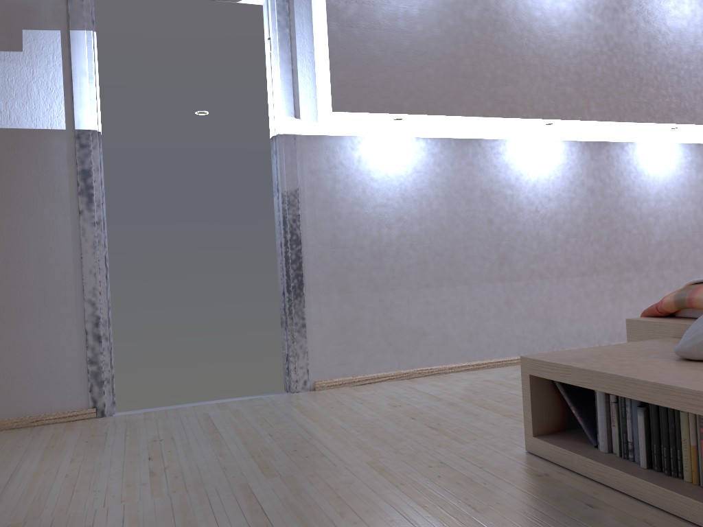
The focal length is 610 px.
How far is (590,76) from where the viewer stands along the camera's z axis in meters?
3.48

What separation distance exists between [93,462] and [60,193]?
1.25 meters

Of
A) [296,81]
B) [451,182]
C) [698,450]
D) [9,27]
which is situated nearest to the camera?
[698,450]

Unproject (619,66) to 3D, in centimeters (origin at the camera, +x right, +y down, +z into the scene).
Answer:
(156, -115, 355)

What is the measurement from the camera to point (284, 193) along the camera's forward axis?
10.1 ft

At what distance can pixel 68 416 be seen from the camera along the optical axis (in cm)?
270

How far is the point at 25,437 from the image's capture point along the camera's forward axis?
2480mm

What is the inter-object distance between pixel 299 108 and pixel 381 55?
1.60ft

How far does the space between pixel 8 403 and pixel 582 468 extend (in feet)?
7.64

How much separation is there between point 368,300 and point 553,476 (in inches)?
64.3

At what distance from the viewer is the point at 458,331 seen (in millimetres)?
3396

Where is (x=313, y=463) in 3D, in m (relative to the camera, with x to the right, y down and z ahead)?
(-0.12, 0.64, 1.94)

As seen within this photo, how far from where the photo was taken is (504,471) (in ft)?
5.80

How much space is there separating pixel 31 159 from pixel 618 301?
3337 mm

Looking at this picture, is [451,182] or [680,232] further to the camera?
[680,232]

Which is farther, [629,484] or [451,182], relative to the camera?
[451,182]

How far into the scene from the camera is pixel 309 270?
3.11 meters

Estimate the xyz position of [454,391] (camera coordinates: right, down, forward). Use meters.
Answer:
(0.49, 0.61, 2.89)

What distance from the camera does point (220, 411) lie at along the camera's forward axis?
2.75 meters

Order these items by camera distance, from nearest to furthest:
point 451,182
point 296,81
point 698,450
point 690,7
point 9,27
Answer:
point 698,450 → point 9,27 → point 296,81 → point 451,182 → point 690,7

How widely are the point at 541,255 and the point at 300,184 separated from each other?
1511mm

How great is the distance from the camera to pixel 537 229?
3593 millimetres

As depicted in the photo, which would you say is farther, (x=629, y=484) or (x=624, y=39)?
(x=624, y=39)
